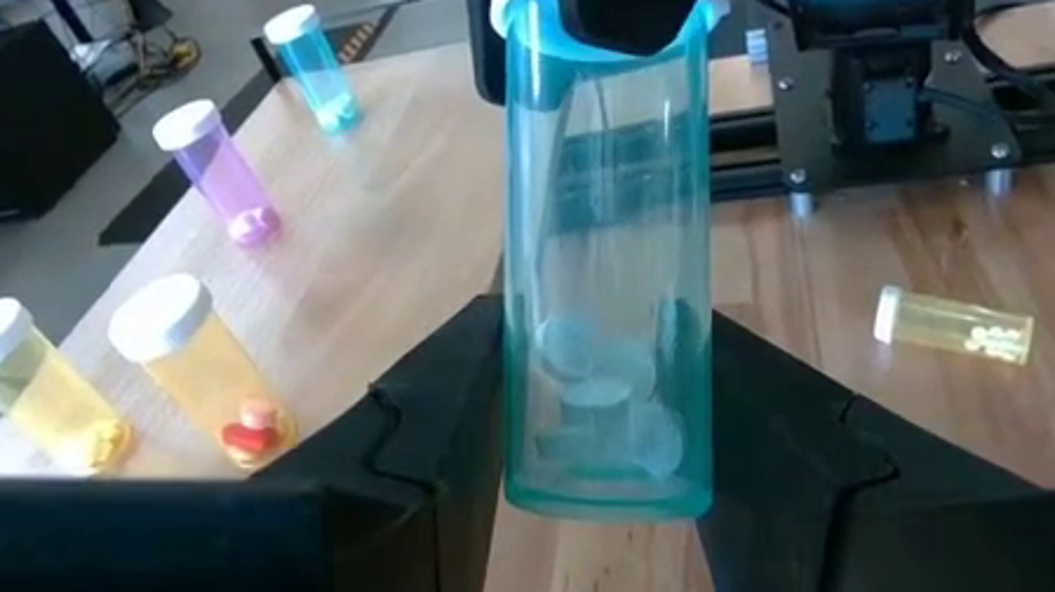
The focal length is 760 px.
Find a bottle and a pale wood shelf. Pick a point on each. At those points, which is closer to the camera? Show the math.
Bottle: at (609, 243), depth ~ 9.0 cm
Pale wood shelf: at (381, 219), depth ~ 32.1 cm
Comparison: 9.0 < 32.1
Closer to the camera: bottle
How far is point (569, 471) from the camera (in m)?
0.086
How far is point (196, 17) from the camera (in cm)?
426.1
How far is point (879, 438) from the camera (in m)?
0.066
